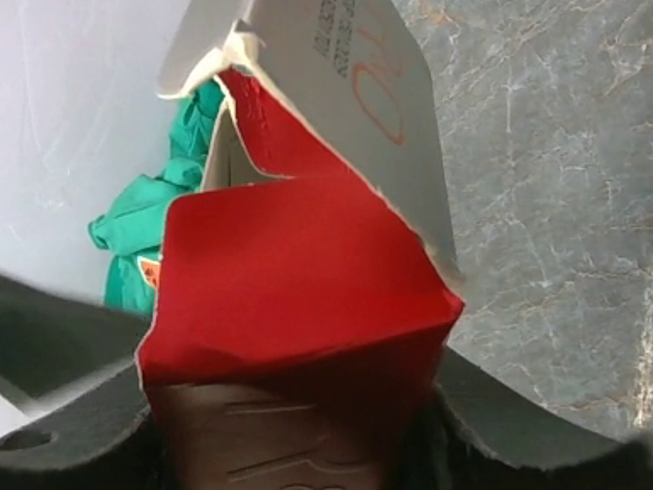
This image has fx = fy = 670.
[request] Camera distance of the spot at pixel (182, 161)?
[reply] 58.5 centimetres
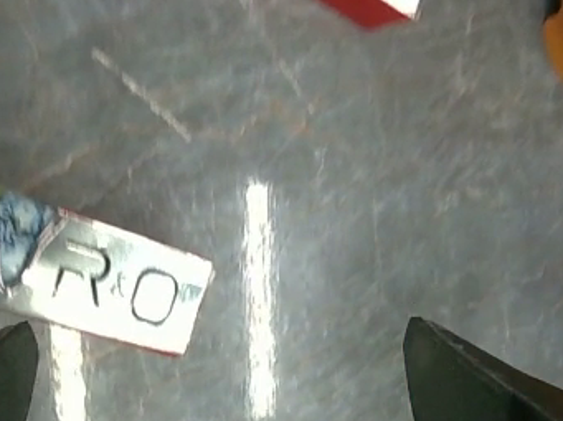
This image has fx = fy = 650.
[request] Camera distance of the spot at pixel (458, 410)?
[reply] 11.6 centimetres
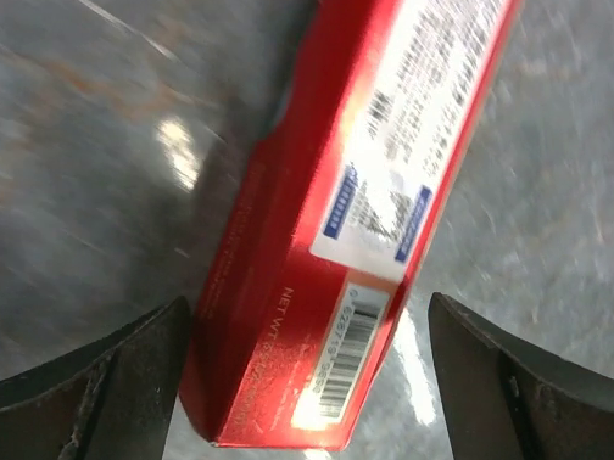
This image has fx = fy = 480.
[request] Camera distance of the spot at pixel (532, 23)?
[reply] 21.1 centimetres
